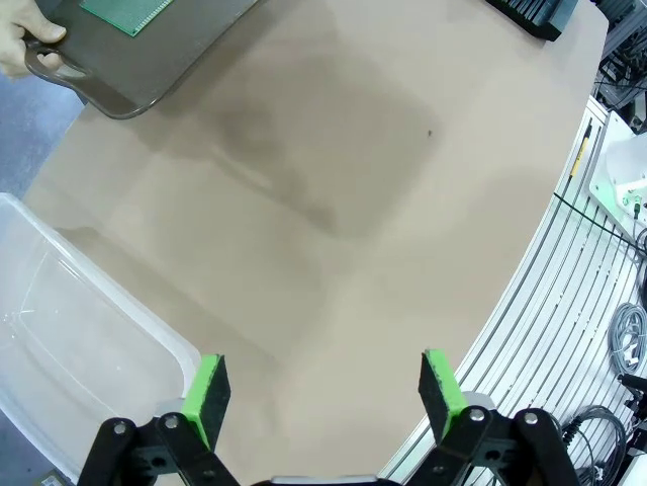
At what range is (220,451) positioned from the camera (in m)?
0.362

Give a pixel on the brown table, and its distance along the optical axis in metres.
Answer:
[404,233], 0.405 metres

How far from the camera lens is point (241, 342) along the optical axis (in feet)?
1.246

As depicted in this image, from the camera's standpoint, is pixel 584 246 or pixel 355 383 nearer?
pixel 355 383

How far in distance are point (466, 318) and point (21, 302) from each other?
57.3 centimetres

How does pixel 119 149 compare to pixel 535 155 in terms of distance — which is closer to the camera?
pixel 119 149

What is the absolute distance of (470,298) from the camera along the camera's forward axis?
1.313ft

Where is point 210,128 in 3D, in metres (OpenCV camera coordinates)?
(-0.135, -0.143, 0.408)

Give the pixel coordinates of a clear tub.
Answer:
(71, 335)

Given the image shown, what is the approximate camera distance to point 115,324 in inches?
14.71

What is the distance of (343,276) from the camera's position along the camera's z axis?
0.395 metres

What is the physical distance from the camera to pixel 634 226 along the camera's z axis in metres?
0.533

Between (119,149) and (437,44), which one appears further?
(437,44)

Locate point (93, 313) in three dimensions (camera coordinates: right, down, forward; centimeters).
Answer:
(-27.7, 7.9, 37.4)

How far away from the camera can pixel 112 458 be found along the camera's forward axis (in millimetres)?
73

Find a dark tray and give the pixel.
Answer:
(153, 61)

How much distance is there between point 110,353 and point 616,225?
88.8 centimetres

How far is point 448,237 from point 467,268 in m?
0.044

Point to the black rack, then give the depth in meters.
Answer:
(526, 13), 0.442 meters

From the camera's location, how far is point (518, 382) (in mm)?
524

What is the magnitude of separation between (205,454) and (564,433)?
0.696 m
